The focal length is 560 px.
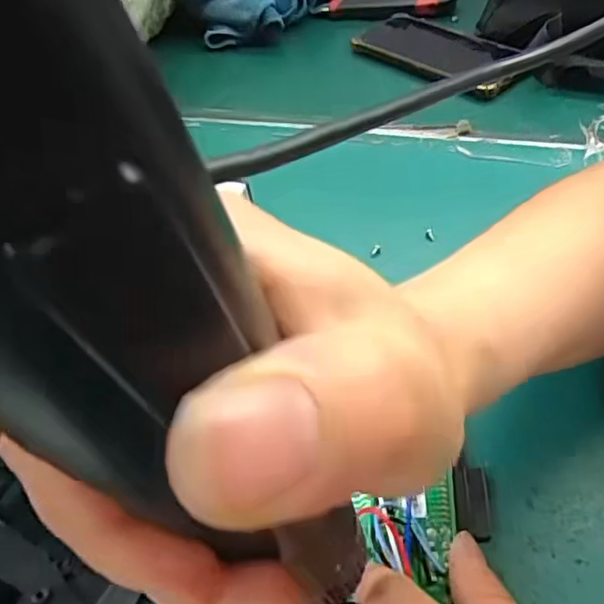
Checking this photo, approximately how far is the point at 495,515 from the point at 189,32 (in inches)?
22.05

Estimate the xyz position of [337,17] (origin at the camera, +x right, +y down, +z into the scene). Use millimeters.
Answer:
(40, -317, 590)

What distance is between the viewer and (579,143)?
391 millimetres

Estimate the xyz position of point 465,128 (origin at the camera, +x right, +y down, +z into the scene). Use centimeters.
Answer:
(13.2, -14.0, 42.3)

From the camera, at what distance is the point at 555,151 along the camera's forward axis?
0.390 m

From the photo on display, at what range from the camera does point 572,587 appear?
220mm

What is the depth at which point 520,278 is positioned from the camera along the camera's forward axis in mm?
189

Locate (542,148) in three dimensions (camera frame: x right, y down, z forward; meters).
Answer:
(0.182, -0.116, 0.394)

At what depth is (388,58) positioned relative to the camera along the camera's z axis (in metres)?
0.515

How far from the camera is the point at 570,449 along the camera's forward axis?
25.0 cm

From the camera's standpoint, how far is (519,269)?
0.194 m

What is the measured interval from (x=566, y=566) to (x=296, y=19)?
0.574 m

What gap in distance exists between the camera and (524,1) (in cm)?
46.8

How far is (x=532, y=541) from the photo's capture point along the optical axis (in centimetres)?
23.3

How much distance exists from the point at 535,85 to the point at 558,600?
1.303 feet
